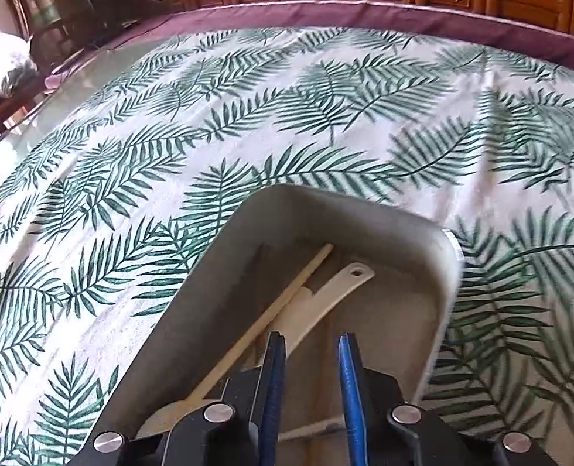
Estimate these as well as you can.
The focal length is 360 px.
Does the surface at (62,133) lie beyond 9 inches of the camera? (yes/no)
yes

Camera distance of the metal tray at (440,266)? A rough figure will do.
17 centimetres

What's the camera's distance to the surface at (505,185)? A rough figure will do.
24 centimetres

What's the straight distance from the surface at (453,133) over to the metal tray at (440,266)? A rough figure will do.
17 centimetres

